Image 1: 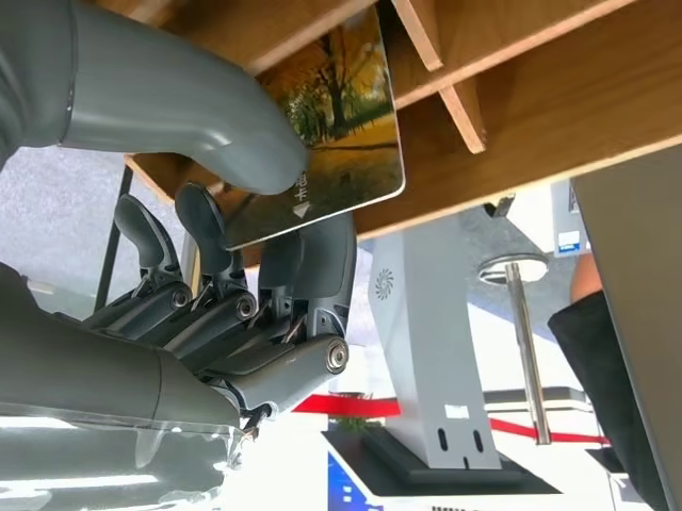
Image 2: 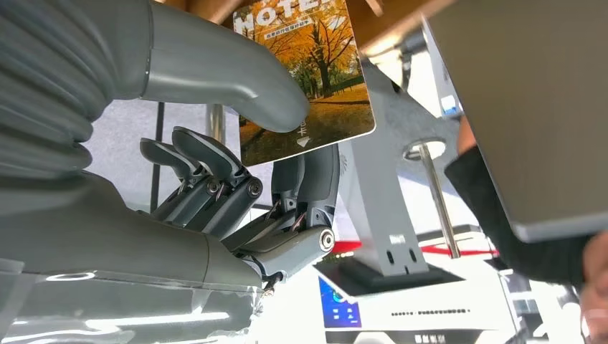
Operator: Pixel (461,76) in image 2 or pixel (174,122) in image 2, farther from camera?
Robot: The farther one is pixel (174,122) in image 2.
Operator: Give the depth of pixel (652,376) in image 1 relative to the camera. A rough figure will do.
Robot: It's 162 mm away.
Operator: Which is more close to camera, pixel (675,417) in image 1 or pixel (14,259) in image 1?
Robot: That would be pixel (675,417) in image 1.
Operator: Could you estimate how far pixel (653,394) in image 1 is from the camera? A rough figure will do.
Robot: 159 mm or so.
